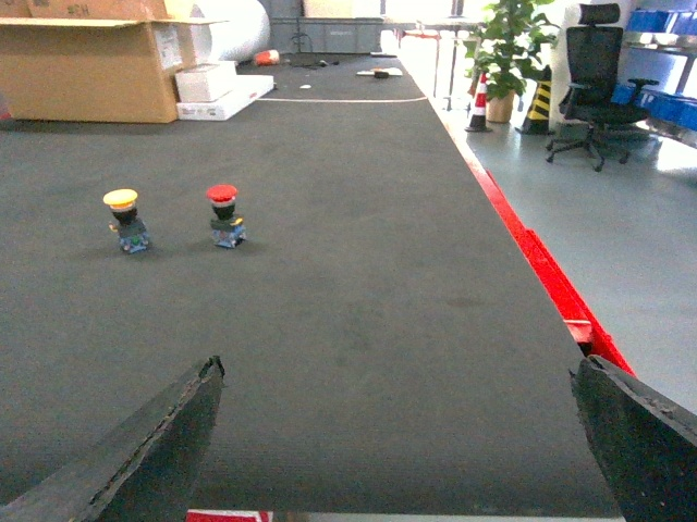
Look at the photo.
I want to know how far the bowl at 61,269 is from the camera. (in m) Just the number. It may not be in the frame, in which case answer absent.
absent
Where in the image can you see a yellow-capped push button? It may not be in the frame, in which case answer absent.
124,220
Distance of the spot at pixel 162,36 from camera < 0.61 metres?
nope
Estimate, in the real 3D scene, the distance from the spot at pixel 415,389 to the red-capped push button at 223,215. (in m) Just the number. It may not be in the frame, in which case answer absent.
0.342
